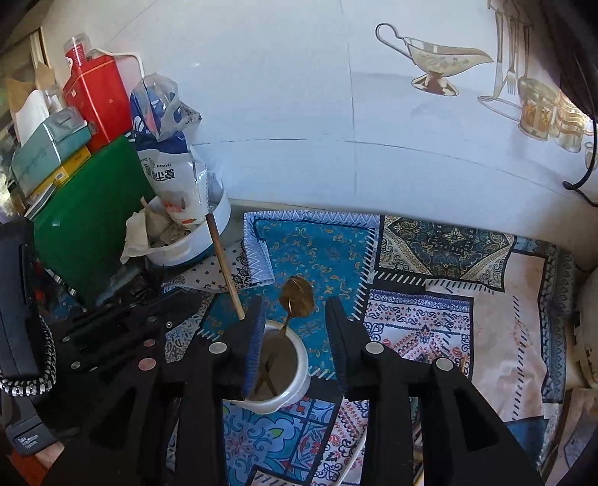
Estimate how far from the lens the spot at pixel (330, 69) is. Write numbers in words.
Twenty-two centimetres
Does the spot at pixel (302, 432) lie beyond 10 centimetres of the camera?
Yep
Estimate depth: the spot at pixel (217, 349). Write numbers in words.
Seven centimetres
